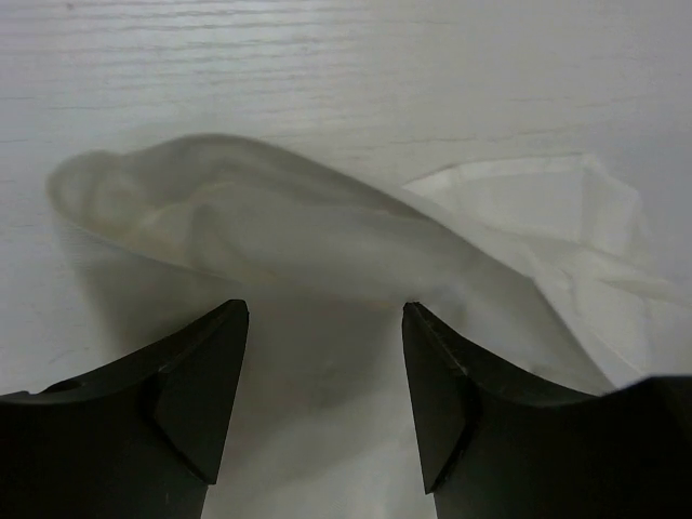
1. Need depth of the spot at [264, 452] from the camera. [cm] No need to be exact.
21 centimeters
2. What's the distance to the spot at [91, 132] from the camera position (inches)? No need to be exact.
6 inches
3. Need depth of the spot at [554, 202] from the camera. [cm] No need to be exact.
21 centimeters
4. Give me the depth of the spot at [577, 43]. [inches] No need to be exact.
7 inches
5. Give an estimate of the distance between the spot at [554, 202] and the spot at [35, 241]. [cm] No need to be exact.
23 centimeters
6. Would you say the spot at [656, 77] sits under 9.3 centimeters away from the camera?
no
